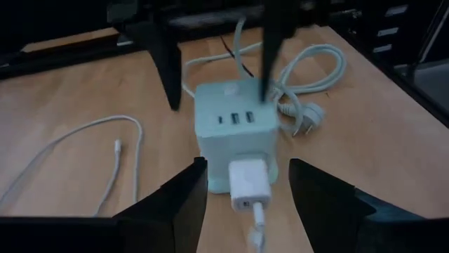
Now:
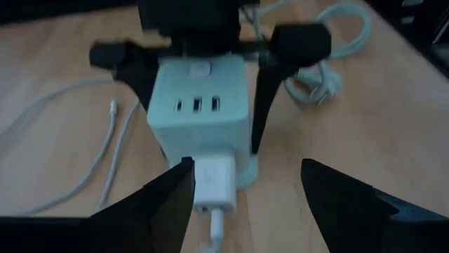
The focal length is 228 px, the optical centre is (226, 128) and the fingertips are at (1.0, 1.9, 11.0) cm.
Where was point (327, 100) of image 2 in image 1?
[313, 129]
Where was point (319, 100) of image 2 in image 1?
[306, 130]
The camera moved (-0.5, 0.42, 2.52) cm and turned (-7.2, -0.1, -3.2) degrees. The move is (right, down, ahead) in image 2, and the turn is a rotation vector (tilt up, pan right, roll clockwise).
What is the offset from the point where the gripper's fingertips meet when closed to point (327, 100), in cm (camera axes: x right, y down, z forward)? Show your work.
In image 1: (313, 129)
Lens distortion: small, but the parallax is too slight for a reliable depth
Depth by eye ≈ 25.6 cm
Right of the camera ≈ 11.5 cm
Down from the camera ≈ -3.2 cm
From the fingertips = (right, down, depth) - fingertips = (11.5, -3.2, 25.6) - (1.0, 1.9, 11.0) = (10.5, -5.1, 14.6) cm
Between the fingers? no
